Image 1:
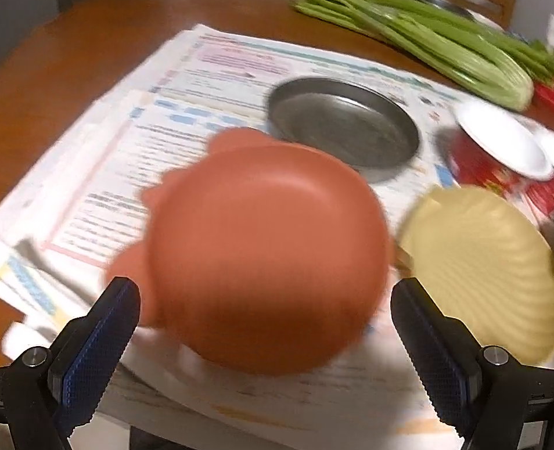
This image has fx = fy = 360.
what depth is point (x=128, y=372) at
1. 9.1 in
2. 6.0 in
2
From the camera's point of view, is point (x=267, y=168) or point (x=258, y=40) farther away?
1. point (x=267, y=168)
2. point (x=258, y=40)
2
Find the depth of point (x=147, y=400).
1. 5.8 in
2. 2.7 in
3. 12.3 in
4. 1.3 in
1
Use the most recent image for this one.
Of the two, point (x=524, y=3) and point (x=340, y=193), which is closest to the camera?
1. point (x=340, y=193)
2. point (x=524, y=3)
1
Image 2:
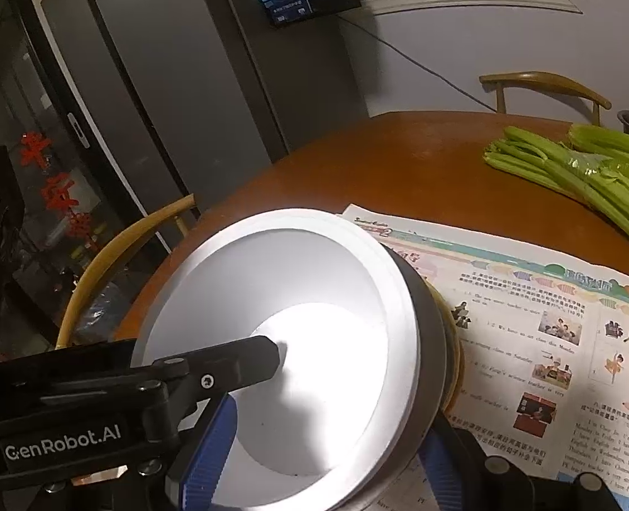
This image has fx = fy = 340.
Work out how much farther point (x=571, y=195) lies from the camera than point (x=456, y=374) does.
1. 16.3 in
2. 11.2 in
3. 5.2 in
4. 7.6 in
3
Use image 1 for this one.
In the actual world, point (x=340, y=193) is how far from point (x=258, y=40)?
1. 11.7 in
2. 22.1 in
1
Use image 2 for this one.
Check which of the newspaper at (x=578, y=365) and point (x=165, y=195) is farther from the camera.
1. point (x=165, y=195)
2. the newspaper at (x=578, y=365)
1
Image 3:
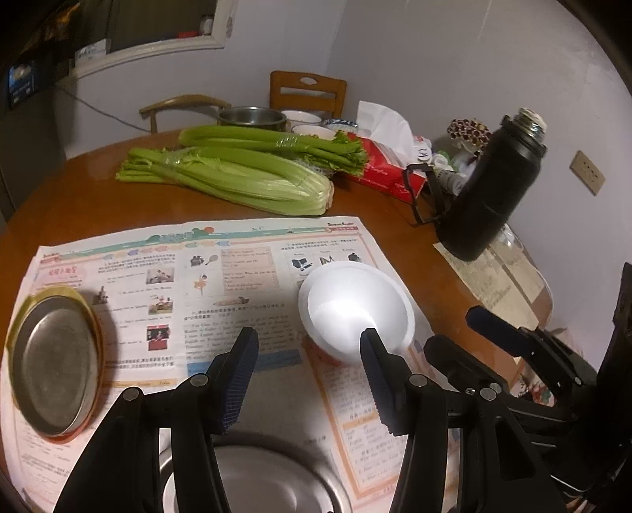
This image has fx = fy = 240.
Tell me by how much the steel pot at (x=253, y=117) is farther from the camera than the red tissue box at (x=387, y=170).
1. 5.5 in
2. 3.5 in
2
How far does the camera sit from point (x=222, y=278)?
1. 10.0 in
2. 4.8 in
1
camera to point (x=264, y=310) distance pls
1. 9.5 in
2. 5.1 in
1
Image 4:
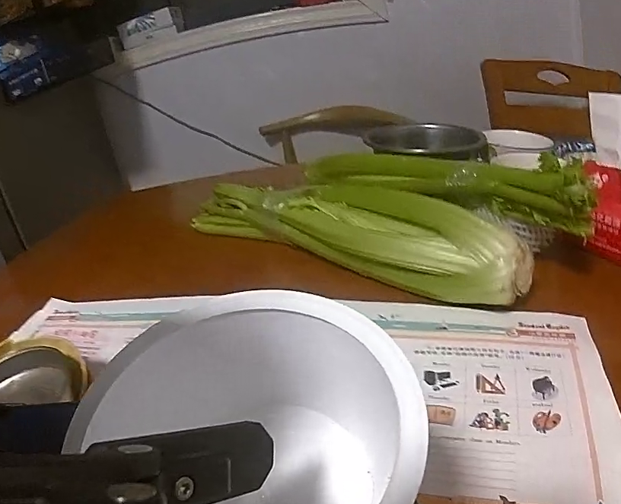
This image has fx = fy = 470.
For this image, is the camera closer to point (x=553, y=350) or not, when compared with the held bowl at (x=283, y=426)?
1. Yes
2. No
2
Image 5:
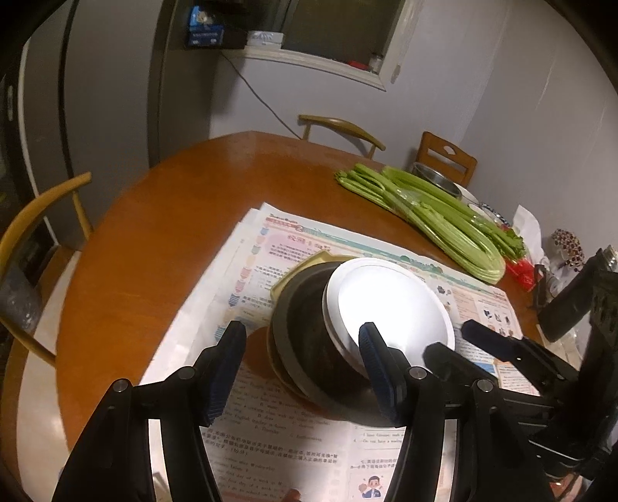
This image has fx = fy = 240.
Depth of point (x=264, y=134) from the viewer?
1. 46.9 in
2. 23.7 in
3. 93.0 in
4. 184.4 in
2
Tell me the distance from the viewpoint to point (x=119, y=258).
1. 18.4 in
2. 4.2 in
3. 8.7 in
3
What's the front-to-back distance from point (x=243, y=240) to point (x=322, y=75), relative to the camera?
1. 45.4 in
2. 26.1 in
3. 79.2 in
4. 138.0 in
2
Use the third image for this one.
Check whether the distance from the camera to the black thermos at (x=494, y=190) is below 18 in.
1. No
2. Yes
2
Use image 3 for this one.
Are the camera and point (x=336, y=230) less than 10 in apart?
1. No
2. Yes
1
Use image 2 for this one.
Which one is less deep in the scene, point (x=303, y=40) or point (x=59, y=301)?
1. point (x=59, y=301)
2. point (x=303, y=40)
2
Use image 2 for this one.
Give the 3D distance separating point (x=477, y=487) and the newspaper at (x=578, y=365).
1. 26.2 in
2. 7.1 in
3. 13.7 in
2
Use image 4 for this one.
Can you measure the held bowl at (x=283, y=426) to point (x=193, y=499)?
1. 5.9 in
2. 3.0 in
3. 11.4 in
2
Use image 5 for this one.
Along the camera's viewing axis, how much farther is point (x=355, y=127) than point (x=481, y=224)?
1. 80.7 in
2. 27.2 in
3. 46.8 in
2
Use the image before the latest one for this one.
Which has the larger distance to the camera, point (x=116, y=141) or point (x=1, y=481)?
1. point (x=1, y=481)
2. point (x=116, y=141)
2
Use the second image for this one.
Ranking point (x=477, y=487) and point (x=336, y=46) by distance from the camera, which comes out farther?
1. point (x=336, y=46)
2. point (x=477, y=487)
1
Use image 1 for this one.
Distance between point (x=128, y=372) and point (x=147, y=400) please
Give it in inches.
0.7 in
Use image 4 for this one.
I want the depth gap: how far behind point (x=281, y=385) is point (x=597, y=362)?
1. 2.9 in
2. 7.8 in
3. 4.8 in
3
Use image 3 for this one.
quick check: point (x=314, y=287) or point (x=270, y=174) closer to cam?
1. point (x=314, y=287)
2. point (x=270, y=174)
1
